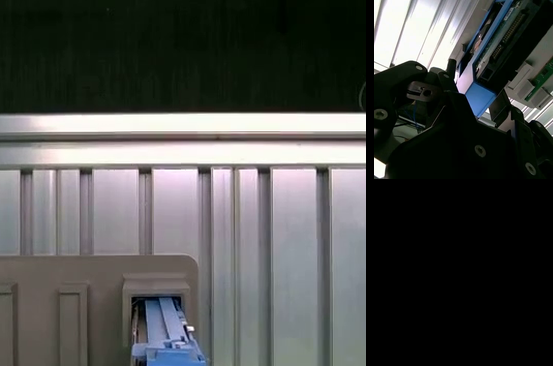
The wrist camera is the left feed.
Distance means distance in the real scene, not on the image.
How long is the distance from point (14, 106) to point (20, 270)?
922mm

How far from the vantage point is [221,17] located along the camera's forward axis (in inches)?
44.56

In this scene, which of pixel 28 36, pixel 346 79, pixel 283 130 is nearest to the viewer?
pixel 283 130

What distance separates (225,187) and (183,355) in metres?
0.158

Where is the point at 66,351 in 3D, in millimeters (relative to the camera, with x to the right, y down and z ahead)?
(-72, 105, 242)

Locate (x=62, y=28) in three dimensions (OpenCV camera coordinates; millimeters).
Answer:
(-322, -411, 1092)

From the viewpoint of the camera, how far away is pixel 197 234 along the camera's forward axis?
0.896 feet

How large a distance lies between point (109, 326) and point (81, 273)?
38mm

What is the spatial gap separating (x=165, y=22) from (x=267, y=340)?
3.293 feet

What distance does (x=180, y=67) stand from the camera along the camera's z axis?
1113 mm

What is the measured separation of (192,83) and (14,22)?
502 millimetres

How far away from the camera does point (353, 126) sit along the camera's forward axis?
28.6 cm

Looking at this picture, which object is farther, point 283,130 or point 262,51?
point 262,51

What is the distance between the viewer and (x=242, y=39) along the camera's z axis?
3.720 feet

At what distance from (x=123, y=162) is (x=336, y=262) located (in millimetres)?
158

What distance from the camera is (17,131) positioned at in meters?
0.264

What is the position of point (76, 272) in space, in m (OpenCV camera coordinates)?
(-0.069, 0.057, 0.255)

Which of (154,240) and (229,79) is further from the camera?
(229,79)

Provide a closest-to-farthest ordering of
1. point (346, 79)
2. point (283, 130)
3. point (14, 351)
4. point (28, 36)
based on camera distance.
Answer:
point (14, 351), point (283, 130), point (28, 36), point (346, 79)

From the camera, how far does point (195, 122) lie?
27.7 centimetres

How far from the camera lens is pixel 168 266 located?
261mm

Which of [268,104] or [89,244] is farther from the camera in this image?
[268,104]

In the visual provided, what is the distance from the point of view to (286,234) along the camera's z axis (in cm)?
27.9
